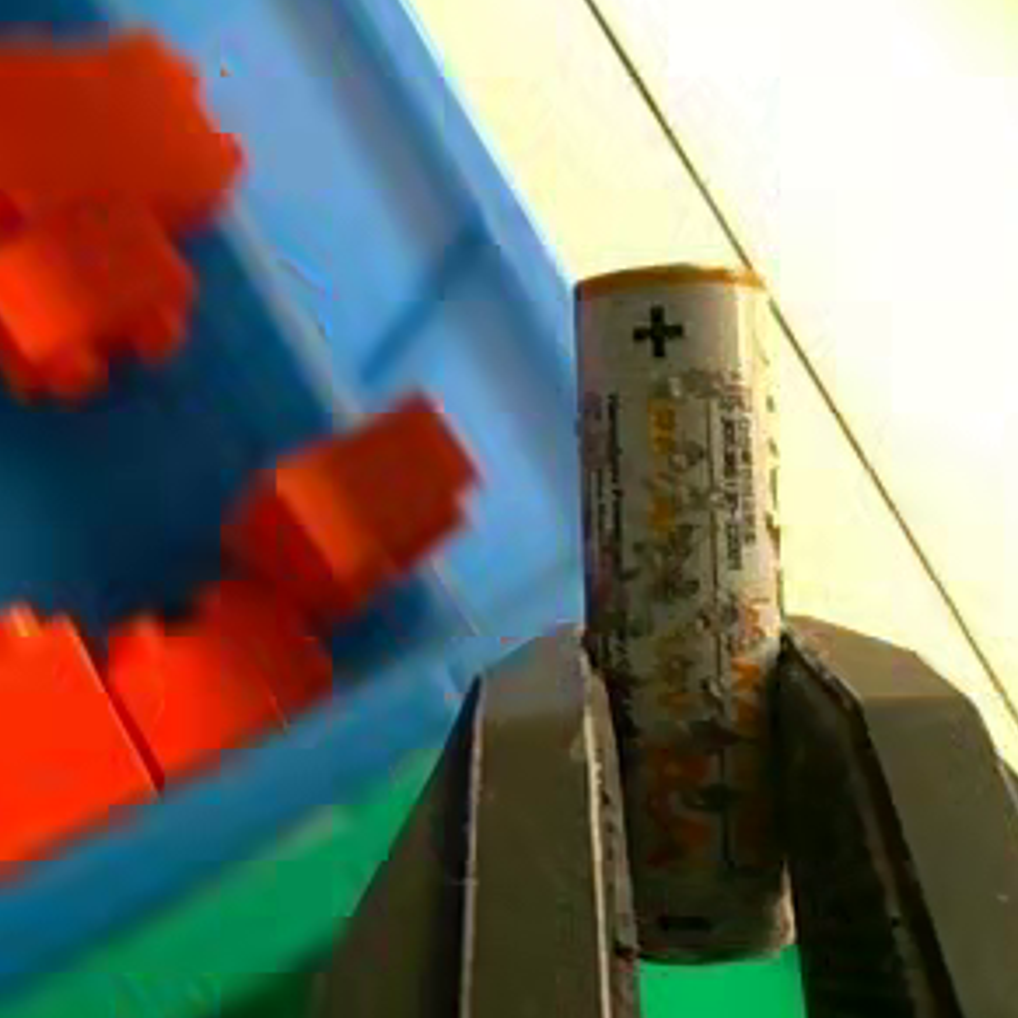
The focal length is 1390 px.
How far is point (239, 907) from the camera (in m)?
0.138
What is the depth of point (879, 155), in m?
0.313
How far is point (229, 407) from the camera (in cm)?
22.4
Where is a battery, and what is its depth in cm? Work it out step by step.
Pixel: (676, 379)
Opposite edges: (670, 267), (699, 959)
Apparent size = √((699 - 670)² + (959 - 267)²) = 693 px
Physical size ≈ 4.7 cm
Distance = focal length · physical size / apparent size = 1390 · 4.7 / 693 = 9.4 cm
